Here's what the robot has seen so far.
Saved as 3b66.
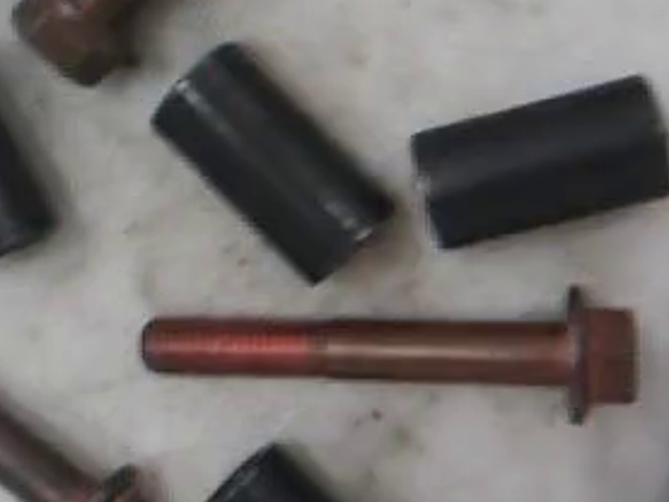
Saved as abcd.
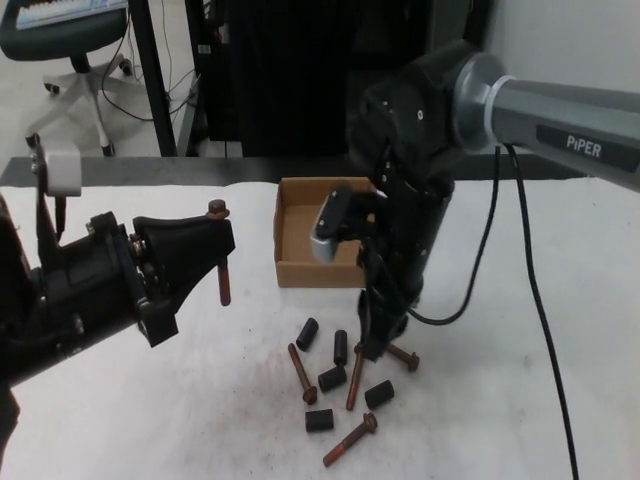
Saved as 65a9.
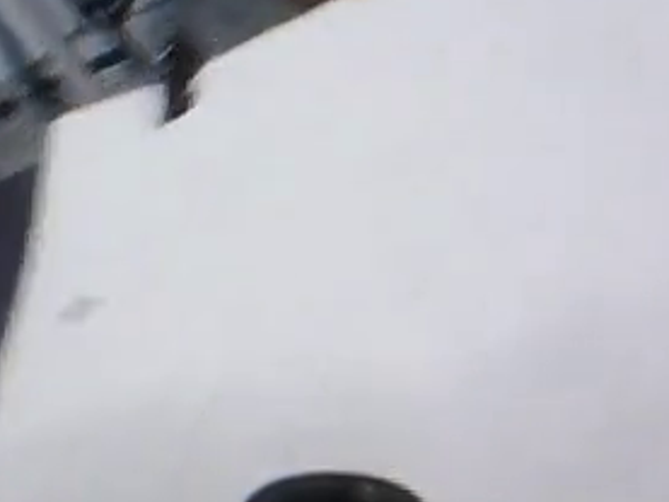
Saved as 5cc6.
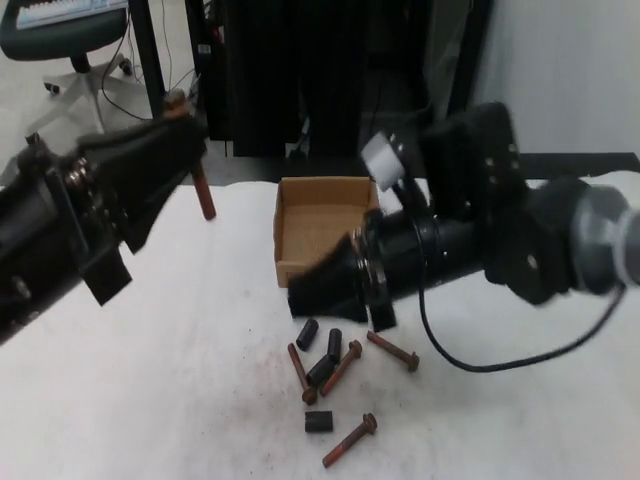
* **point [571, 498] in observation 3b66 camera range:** 0.186m
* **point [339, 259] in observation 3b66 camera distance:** 0.169m
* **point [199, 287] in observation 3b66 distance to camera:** 0.187m
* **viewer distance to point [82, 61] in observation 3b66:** 0.170m
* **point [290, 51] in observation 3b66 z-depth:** 0.180m
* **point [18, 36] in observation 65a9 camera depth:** 2.646m
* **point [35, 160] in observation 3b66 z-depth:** 0.187m
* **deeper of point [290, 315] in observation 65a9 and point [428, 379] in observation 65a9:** Point [290, 315] in observation 65a9
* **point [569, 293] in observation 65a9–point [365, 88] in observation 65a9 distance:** 0.217m
